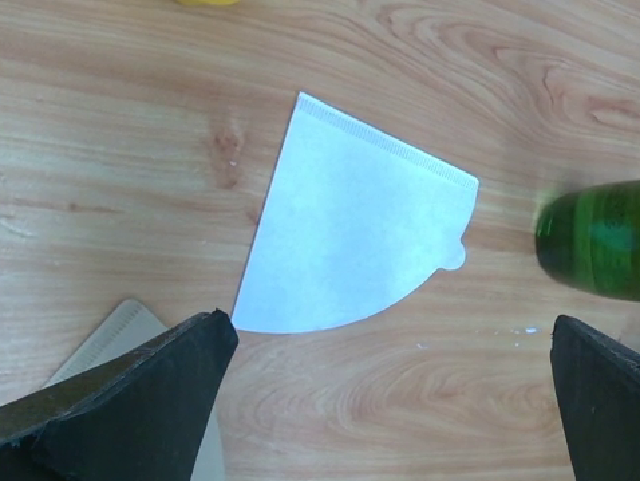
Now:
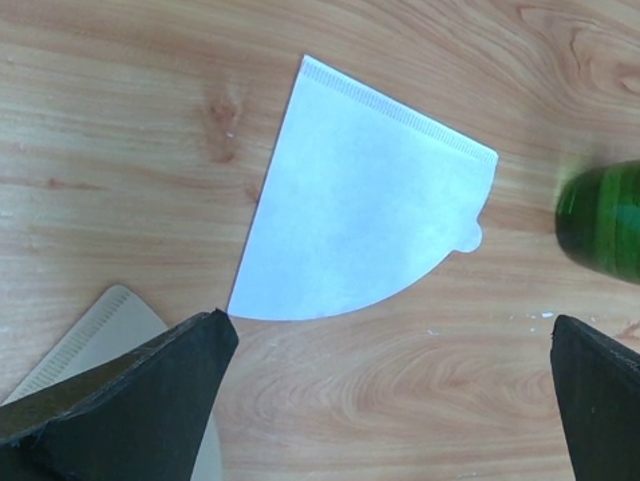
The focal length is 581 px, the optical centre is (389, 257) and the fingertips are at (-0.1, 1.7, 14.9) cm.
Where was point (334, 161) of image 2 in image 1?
[328, 186]
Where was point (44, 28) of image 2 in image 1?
[69, 71]
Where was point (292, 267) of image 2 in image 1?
[289, 283]
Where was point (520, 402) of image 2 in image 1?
[507, 414]
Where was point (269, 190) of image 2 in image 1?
[268, 213]
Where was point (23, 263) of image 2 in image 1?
[45, 278]
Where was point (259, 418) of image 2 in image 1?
[259, 426]
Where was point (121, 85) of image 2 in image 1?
[135, 119]
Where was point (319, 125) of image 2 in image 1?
[314, 154]
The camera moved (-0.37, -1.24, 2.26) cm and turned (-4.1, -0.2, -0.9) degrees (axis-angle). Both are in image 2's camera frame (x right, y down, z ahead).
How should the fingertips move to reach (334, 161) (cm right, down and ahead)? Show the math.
In image 1: (328, 186)
Lens distortion: small, but the shift is too small to rely on once the turn is undone
Depth by eye ≈ 26.8 cm
Right of the camera = (x − centre x) × depth / focal length = (334 − 389) × 26.8 / 581 = -2.5 cm
Down from the camera = (y − centre y) × depth / focal length = (161 − 257) × 26.8 / 581 = -4.4 cm
From the fingertips = (right, down, depth) − fingertips = (-2.5, -4.4, 26.8) − (-0.1, 1.7, 14.9) = (-2.4, -6.1, 11.9) cm
Between the fingers? no
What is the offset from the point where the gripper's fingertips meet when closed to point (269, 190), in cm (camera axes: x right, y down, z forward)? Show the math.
In image 1: (268, 213)
Lens distortion: small
With the camera's turn undone = (268, 213) rotated by (4.1, 0.2, 0.9) degrees = (270, 169)
Parallax in y = 169 − 190 = -21 px
Pixels from centre = 169 − 257 = -88 px
Depth = (focal length × move down − pixels from centre × move ahead) / parallax = (581 × (-1.24) − (-88) × 2.26) / (-21) = (-720.44 − (-198.88)) / (-21) = -521.56 / (-21) = 24.8 cm
Right of the camera = (x − centre x) × depth / focal length = (269 − 389) × 24.8 / 581 = -5.1 cm
Down from the camera = (y − centre y) × depth / focal length = (190 − 257) × 24.8 / 581 = -2.9 cm
From the fingertips = (right, down, depth) − fingertips = (-5.1, -2.9, 24.8) − (-0.1, 1.7, 14.9) = (-5.0, -4.6, 9.9) cm
Between the fingers? no
